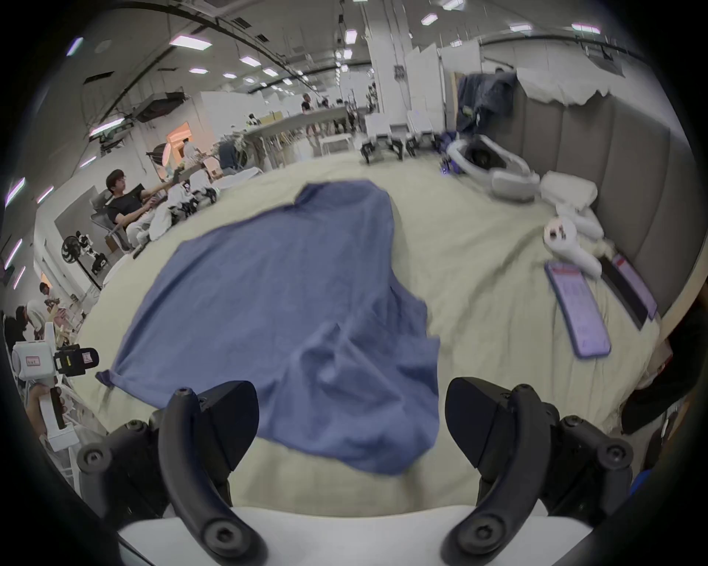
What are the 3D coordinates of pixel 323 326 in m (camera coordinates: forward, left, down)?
(0.236, 0.036, 0.049)

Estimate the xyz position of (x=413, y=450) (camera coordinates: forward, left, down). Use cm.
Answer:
(12.3, -4.5, 12.9)

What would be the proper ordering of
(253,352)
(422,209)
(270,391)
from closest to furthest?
(270,391) < (253,352) < (422,209)

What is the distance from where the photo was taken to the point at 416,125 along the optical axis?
63.6cm

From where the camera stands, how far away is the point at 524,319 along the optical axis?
0.196 meters

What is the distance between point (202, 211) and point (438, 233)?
97.0cm

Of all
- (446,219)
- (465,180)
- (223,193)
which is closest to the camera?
(446,219)

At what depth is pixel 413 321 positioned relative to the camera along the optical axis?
0.723 ft

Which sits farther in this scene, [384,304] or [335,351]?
[384,304]

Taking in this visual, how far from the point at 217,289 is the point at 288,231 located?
0.601ft

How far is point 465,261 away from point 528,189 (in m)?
0.304

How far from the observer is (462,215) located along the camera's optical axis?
36.0 centimetres

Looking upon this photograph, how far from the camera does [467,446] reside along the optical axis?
0.065 meters

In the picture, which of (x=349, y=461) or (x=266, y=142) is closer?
(x=349, y=461)

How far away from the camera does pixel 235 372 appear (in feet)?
0.689

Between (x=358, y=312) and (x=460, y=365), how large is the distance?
123mm

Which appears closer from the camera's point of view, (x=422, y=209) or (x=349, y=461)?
(x=349, y=461)

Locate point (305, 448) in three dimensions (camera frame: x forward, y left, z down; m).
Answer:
(0.148, 0.045, 0.149)

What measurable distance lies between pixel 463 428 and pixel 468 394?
0.055 feet

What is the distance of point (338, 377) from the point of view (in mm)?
180

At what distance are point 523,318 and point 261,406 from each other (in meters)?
0.314

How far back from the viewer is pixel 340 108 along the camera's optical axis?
1.664m

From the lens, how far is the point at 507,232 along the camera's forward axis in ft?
0.998
